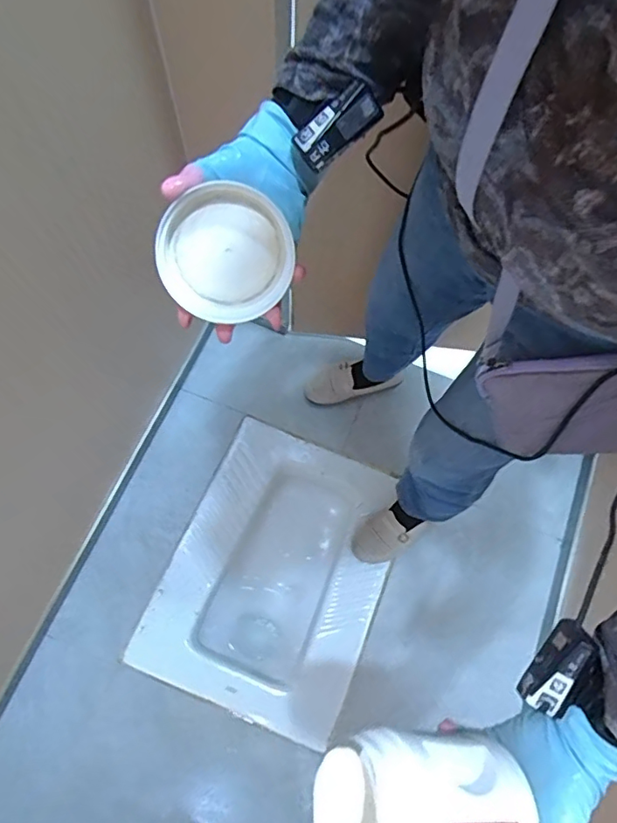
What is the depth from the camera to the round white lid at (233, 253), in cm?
41.9
